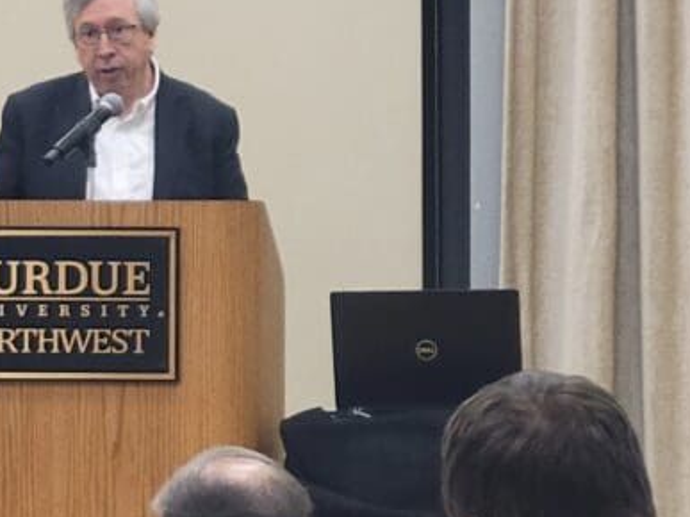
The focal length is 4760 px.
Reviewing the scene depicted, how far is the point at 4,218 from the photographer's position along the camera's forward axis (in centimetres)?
739

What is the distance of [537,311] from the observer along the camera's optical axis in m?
10.5

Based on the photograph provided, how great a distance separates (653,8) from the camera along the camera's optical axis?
33.8 ft

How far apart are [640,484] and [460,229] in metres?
5.82

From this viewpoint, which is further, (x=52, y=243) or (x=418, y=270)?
(x=418, y=270)

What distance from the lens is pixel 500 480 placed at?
203 inches

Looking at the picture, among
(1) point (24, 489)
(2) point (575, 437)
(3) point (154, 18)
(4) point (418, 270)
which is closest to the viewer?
(2) point (575, 437)

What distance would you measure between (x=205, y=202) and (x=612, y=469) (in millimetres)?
2283

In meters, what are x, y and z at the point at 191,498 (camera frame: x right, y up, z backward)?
(-0.19, -0.30, -6.02)

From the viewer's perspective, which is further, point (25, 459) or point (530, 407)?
point (25, 459)

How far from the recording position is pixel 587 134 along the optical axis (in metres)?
10.4

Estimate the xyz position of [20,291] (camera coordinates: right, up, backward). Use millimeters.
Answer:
(-504, -51, -7380)

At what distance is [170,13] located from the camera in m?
11.1

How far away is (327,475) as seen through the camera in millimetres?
7879

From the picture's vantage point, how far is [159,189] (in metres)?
9.03

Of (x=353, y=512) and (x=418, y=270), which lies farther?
(x=418, y=270)

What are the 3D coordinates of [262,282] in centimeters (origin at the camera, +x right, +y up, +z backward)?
(-13, -4, -760)

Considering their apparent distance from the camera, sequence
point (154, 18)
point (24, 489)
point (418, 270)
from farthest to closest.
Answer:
1. point (418, 270)
2. point (154, 18)
3. point (24, 489)

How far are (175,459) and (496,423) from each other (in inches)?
82.8

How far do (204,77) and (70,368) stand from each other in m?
3.79

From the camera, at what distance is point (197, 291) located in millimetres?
7353

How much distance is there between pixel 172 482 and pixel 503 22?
465 cm

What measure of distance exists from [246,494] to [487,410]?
78 cm
